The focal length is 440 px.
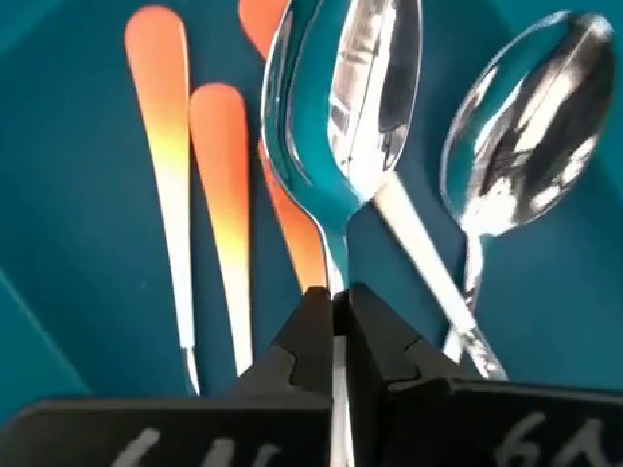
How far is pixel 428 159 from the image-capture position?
126 mm

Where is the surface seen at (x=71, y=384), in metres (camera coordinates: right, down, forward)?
(-0.077, 0.048, 0.134)

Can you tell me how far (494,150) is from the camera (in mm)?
116

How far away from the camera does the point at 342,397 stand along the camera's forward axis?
0.09 metres

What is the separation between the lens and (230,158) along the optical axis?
0.418 ft

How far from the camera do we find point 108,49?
126mm

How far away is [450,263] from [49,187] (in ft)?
0.41

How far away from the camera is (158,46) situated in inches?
4.91

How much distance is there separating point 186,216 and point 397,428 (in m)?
0.09

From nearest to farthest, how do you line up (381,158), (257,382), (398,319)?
(257,382) < (398,319) < (381,158)

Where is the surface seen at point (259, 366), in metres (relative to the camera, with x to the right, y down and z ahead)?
(-0.008, 0.020, 0.065)

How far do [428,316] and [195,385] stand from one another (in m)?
0.07

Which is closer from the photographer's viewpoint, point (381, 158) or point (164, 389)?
point (381, 158)

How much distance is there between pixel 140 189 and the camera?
130mm

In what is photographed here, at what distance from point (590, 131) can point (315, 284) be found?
8.3 centimetres

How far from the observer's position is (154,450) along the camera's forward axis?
0.116ft

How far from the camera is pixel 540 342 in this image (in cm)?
13.0

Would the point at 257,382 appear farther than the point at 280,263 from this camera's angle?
No

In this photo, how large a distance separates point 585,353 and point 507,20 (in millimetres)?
96

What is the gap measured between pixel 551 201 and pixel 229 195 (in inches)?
3.51

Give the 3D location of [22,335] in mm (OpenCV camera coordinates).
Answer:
(-93, 33, 133)

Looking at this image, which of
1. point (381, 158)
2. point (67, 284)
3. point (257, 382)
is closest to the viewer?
point (257, 382)
